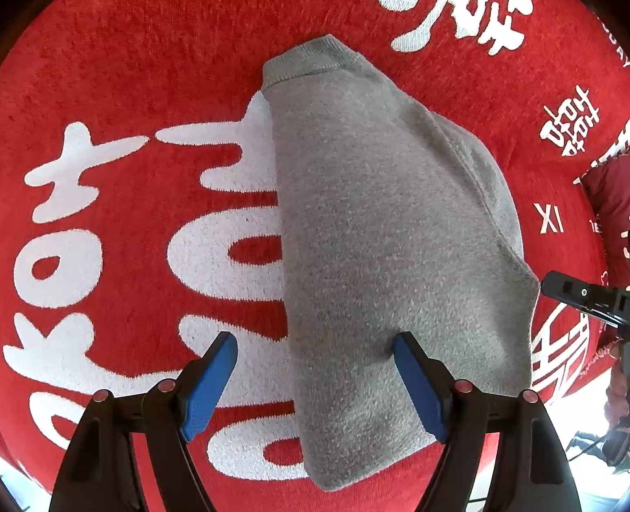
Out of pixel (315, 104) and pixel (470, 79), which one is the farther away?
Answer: pixel (470, 79)
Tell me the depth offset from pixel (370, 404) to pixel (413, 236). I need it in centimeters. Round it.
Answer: 2
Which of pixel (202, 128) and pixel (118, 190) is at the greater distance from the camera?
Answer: pixel (202, 128)
